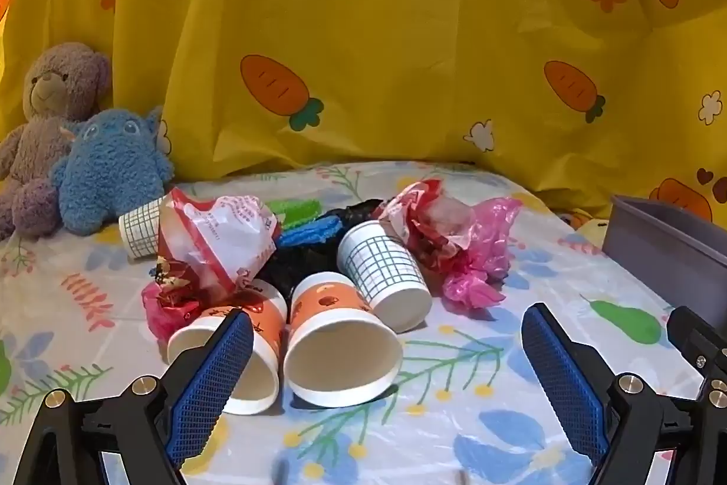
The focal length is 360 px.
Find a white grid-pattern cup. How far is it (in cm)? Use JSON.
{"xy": [387, 274], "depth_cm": 26.4}
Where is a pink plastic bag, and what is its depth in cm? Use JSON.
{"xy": [478, 254], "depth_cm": 31.4}
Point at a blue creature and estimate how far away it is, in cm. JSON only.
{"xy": [109, 171], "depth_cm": 37.4}
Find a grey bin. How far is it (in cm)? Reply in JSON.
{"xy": [687, 254], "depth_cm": 28.3}
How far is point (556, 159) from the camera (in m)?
0.674
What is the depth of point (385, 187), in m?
0.542
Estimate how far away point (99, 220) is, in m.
0.364
